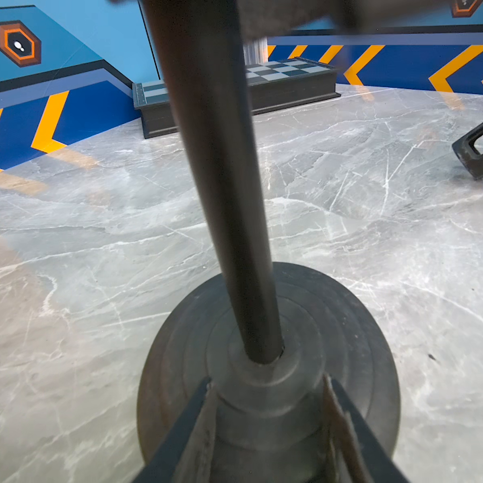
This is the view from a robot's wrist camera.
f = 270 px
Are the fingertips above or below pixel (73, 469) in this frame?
Above
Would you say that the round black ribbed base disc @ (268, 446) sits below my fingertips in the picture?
Yes
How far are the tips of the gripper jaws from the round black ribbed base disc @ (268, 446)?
Approximately 0.7 inches
